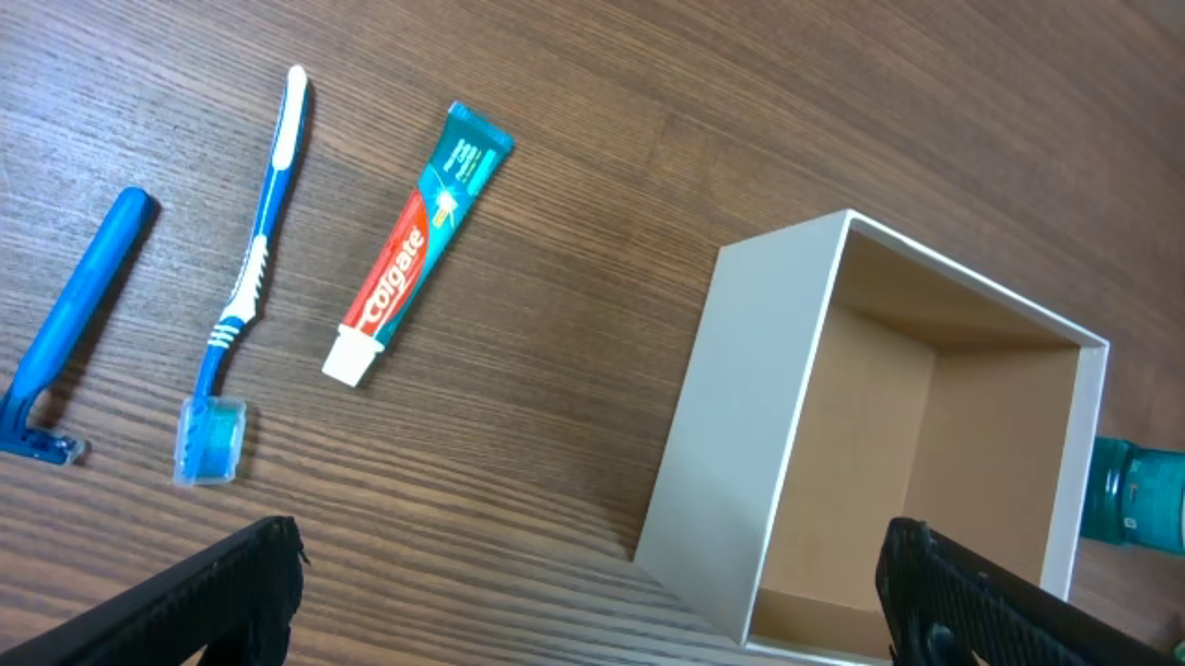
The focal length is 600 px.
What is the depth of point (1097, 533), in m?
0.431
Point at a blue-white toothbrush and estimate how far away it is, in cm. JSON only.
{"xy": [212, 424], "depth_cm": 24.6}
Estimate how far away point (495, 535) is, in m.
0.299
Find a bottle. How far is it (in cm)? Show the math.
Location: (1134, 511)
Edges: (1131, 542), (1147, 449)
Size in the image = √((1147 − 1131)² + (542 − 449)²) = 94 px
True size ≈ 6.5 cm
Depth = focal length × true size / size in the image = 600 × 6.5 / 94 = 41.5 cm
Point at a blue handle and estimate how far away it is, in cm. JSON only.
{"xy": [43, 361], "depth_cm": 22.7}
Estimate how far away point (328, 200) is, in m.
0.278
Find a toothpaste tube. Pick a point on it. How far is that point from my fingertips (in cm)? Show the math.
Where the fingertips would meet: pixel (587, 547), depth ≈ 9.5 cm
Toothpaste tube: pixel (474, 145), depth ≈ 29.4 cm
Forward = object depth − fingertip depth = 29.4 − 9.5 = 19.9 cm
Right of the fingertips ≈ -5.7 cm
Down from the fingertips ≈ -12.7 cm
Distance = √(forward² + right² + down²) = √(19.9² + (-5.7)² + (-12.7)²) = 24.3 cm
